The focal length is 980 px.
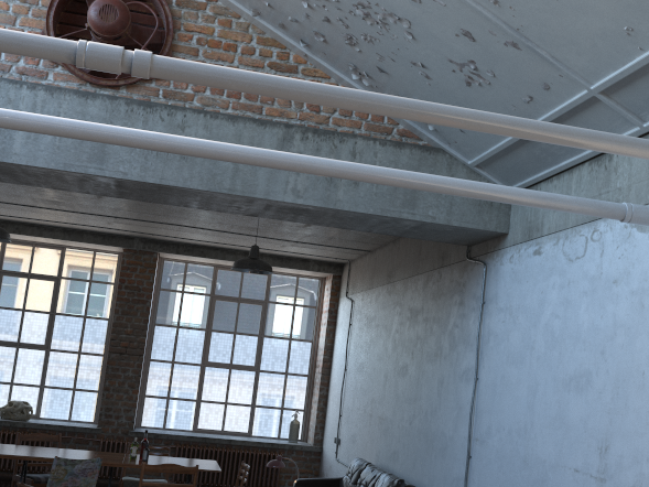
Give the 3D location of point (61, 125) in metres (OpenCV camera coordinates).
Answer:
(-1.26, -0.57, 4.82)

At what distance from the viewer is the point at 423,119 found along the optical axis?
3798 mm

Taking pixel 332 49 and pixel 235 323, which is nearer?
pixel 332 49

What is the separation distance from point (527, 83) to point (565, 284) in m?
1.58

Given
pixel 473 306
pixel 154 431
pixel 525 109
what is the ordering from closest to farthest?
pixel 525 109 → pixel 473 306 → pixel 154 431

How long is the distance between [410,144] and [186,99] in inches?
75.8

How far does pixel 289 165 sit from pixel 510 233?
12.9 ft

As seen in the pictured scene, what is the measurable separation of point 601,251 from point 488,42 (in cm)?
162

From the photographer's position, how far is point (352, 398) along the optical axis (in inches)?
568

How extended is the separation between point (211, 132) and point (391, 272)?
5.25 meters

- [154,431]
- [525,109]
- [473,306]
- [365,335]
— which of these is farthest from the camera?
[154,431]

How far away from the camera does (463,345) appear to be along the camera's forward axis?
9.39 meters

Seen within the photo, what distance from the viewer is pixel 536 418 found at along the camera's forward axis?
735cm

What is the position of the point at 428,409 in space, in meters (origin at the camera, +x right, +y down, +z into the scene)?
(1.10, 1.76, 10.32)

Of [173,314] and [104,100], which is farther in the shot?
[173,314]

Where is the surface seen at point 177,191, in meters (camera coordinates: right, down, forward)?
(-1.22, -0.44, 8.31)

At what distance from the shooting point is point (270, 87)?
3694mm

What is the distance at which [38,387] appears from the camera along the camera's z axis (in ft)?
54.1

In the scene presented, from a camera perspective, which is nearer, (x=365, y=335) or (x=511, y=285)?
(x=511, y=285)

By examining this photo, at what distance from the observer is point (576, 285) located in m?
6.90

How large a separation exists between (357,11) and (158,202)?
2965mm

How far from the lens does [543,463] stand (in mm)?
7087

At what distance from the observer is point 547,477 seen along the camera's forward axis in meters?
6.99
